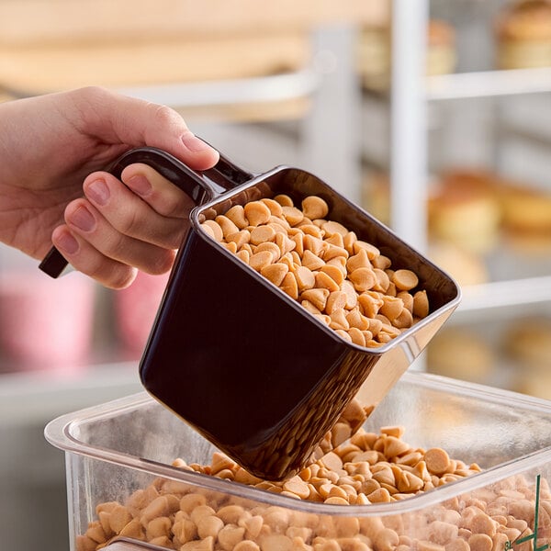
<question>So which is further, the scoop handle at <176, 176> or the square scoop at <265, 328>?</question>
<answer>scoop handle</answer>
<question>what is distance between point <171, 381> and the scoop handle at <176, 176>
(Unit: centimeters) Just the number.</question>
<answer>10.8</answer>
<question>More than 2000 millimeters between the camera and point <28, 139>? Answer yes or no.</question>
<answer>no</answer>
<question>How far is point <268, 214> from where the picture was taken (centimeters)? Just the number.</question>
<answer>65.7</answer>
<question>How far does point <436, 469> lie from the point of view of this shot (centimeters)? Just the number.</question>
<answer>66.8</answer>
